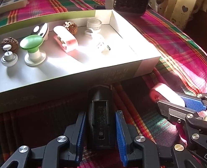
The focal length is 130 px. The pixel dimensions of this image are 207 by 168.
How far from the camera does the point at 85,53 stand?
186 millimetres

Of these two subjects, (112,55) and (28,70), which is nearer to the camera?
(28,70)

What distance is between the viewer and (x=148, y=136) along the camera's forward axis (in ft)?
0.421

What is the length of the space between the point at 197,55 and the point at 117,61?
0.246 meters

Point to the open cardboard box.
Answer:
(63, 82)

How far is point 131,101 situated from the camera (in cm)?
15.3

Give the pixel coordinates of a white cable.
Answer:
(100, 42)

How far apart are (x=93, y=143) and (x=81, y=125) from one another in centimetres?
2.1

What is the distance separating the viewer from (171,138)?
129mm

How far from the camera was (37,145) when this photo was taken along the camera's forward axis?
0.103 metres

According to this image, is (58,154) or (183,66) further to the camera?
(183,66)

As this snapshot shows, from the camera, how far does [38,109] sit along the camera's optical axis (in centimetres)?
12.5

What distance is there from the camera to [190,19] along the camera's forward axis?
0.724 metres

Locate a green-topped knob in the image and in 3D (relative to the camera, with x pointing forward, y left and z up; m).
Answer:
(32, 48), at (0.136, 0.087, 0.043)

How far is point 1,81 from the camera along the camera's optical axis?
0.133 metres

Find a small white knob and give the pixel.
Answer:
(8, 58)

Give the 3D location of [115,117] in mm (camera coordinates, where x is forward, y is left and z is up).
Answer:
(115, -11, -31)

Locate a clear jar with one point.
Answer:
(94, 24)

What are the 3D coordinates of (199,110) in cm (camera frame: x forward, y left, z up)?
(12.2, -11.7, -3.3)

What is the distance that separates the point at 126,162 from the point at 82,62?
0.141 m

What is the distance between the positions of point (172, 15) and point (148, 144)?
96.3cm

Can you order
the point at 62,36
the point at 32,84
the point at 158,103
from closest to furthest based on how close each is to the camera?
the point at 32,84 → the point at 158,103 → the point at 62,36
